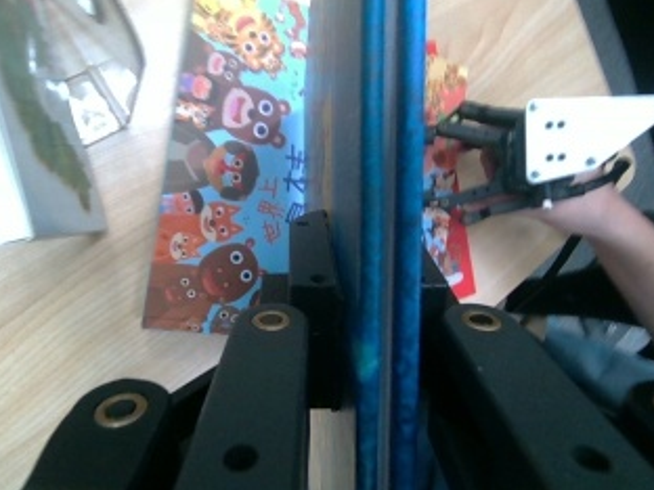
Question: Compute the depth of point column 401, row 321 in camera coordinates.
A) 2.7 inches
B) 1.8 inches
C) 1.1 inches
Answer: A

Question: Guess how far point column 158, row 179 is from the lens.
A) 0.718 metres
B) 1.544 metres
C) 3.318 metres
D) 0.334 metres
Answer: D

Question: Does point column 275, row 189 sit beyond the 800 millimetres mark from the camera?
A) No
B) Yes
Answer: A

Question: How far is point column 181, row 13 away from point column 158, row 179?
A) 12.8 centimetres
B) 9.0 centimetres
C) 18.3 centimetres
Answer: A

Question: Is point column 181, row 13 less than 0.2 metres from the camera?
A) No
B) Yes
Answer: A

